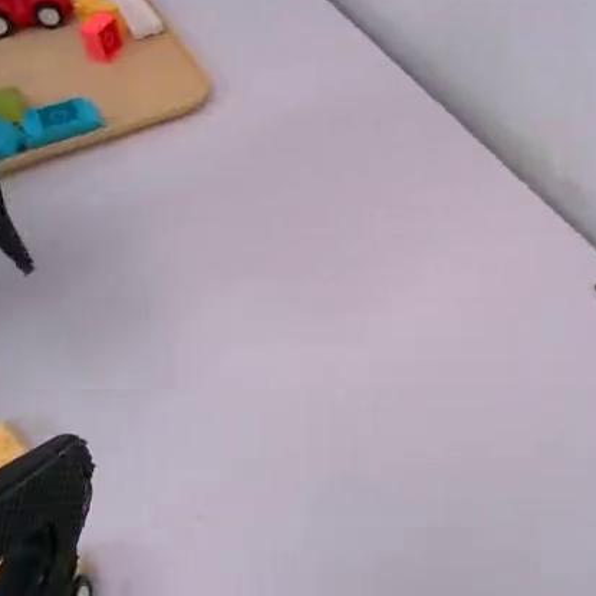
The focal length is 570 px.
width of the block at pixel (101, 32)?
approx. 3.2 centimetres

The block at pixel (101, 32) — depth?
approx. 52.2 centimetres

